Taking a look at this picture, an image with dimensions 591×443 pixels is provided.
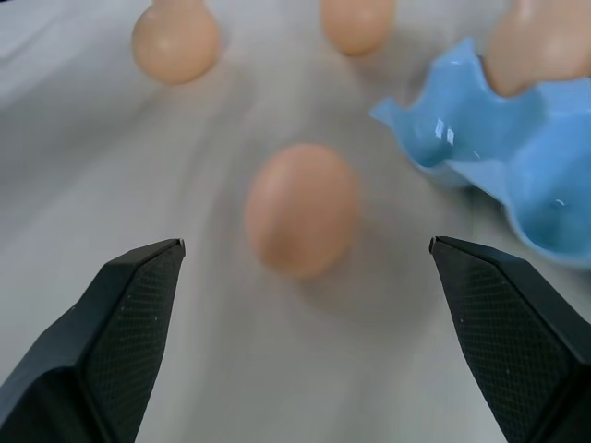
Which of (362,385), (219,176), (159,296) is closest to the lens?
(159,296)

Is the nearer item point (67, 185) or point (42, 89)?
point (67, 185)

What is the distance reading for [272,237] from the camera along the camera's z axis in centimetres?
12.8

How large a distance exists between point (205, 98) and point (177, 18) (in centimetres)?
4.3

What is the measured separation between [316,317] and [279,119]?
104mm

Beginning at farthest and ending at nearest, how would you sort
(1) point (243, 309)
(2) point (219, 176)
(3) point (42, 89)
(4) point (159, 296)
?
(3) point (42, 89) → (2) point (219, 176) → (1) point (243, 309) → (4) point (159, 296)

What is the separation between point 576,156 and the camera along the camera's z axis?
0.409 feet

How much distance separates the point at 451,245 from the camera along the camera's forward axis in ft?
0.306

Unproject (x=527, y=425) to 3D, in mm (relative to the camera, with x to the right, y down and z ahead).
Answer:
(41, 36, 63)

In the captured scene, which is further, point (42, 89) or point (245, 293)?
point (42, 89)

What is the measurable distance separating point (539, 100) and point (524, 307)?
9.7 centimetres

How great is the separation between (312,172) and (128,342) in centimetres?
8.2

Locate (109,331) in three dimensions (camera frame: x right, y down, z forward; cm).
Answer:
(-3.0, 1.9, 6.0)

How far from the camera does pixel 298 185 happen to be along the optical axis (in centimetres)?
12.6

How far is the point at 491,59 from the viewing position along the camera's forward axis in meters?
0.148

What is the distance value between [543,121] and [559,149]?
0.039 feet

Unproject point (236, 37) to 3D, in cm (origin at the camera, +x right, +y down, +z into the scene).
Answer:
(-3.4, -11.6, 23.0)

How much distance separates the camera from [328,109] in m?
0.183

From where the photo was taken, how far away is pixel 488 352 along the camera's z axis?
0.244 ft

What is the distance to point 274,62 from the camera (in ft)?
0.692

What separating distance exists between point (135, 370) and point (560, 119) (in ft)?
0.475

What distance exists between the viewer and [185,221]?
15.8 centimetres
